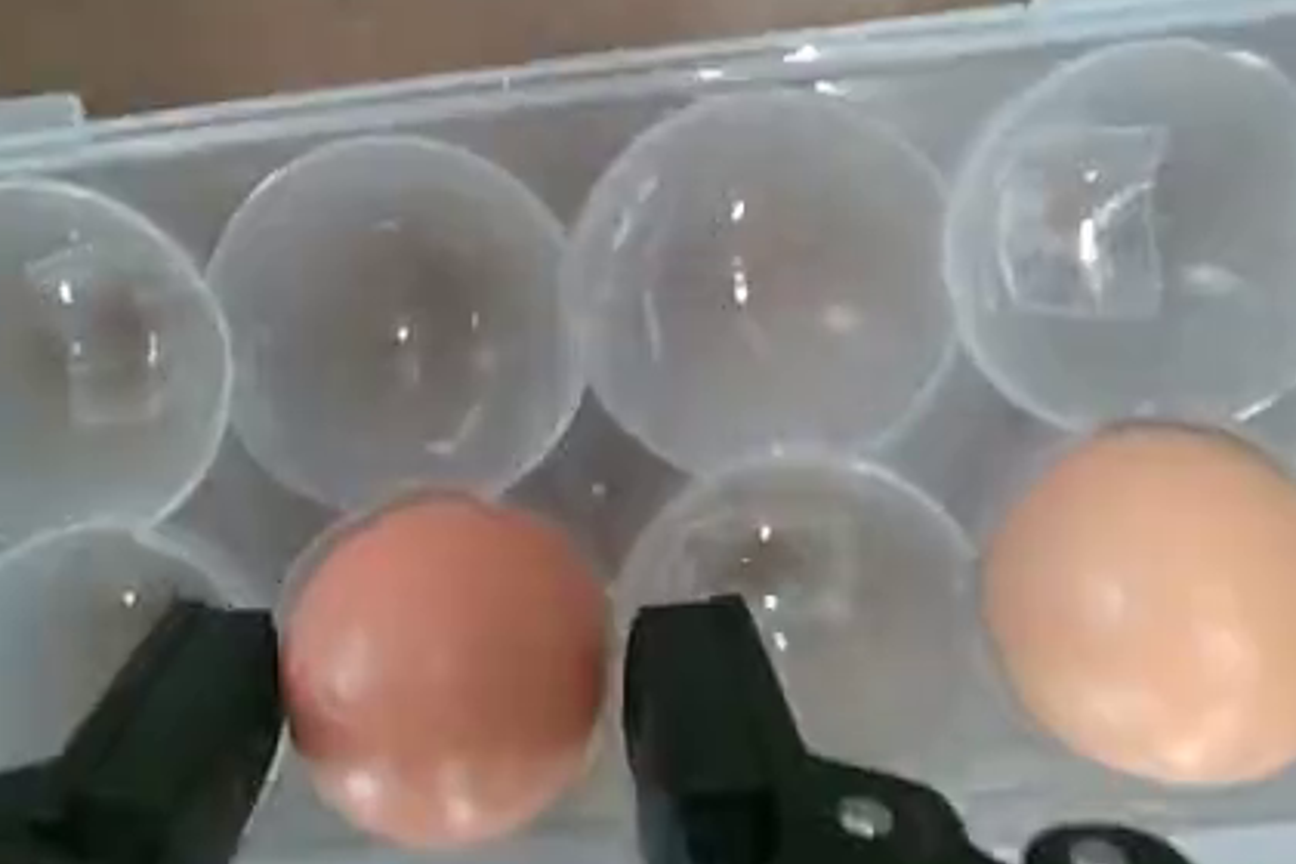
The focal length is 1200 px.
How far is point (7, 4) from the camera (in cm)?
17.6
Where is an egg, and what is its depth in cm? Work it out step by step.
Location: (448, 668)
Edges: (444, 492), (444, 847)
Span in the image = 847 - 492 = 355 px
Physical span: about 3.7 cm
Depth = focal length * physical span / span in the image = 1200 * 3.7 / 355 = 12.5 cm
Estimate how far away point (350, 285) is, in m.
0.161
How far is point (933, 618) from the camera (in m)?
0.165
